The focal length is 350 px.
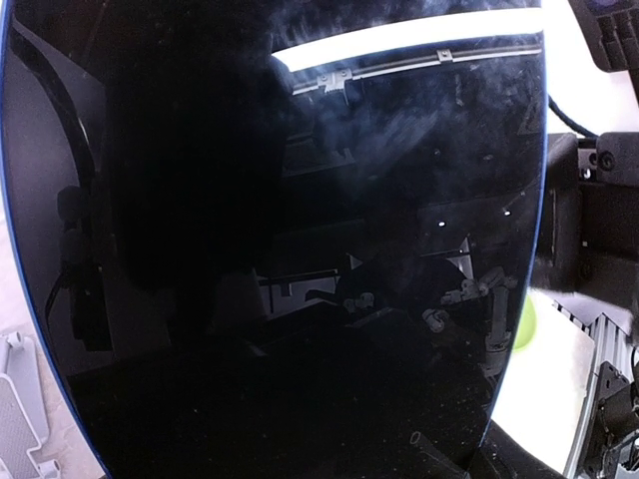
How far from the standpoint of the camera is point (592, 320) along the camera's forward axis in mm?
485

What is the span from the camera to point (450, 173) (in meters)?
0.042

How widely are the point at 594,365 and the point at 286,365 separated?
56.4 centimetres

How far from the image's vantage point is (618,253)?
90 mm

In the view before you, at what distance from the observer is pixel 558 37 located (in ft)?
1.190

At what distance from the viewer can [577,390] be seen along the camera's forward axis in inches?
14.00

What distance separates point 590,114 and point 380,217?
541mm

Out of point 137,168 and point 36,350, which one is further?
point 36,350

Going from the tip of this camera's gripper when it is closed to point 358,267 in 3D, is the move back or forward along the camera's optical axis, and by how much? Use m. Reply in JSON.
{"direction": "back", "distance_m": 0.051}

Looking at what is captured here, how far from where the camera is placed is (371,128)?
3.9 centimetres

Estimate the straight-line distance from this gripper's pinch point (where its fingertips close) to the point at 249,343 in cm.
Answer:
6.5

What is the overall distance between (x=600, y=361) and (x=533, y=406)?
190 millimetres

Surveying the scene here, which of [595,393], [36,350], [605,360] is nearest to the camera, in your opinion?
[36,350]

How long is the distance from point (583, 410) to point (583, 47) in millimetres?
495

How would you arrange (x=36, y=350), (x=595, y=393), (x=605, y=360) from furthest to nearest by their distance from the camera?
(x=605, y=360) → (x=595, y=393) → (x=36, y=350)

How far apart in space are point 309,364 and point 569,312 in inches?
24.66

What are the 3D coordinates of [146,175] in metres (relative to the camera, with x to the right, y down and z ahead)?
(-0.019, -0.007, 0.035)

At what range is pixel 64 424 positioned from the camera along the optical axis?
22.0 cm

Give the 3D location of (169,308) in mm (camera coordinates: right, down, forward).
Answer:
(-18, 8, 40)

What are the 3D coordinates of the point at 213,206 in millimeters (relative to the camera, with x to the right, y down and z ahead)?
(-12, -4, 38)

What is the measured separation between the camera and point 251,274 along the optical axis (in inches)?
1.60

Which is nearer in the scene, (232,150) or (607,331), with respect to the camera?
(232,150)

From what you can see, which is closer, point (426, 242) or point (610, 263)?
point (426, 242)

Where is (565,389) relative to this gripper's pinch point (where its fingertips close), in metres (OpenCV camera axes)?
(0.319, 0.145, 0.260)

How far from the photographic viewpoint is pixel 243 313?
0.042 metres

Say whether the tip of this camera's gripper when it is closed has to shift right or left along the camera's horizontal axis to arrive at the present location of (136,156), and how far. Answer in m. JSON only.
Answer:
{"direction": "left", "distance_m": 0.022}

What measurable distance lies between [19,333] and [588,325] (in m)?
0.814
